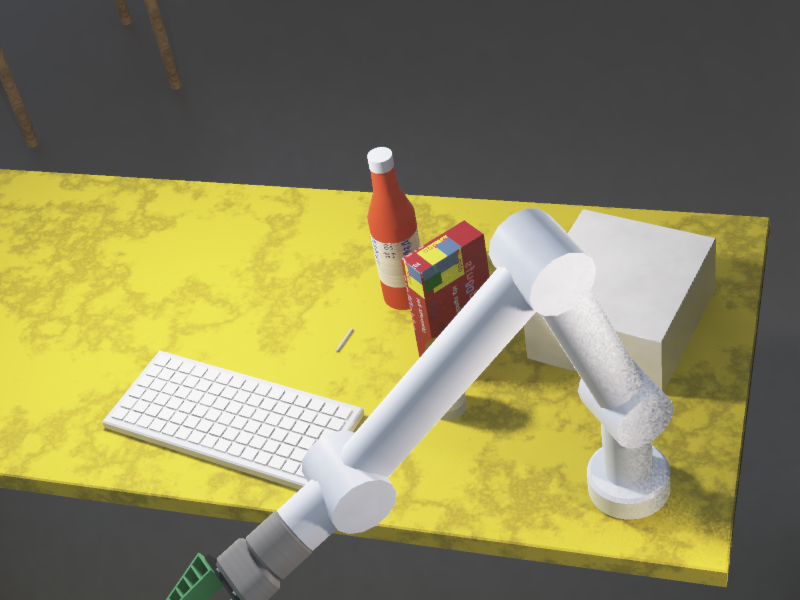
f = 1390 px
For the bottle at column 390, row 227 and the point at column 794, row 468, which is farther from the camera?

the point at column 794, row 468

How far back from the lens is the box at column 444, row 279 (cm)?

about 161 cm

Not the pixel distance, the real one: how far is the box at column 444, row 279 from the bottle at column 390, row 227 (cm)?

about 13 cm

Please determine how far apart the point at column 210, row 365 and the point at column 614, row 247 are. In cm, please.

about 53 cm

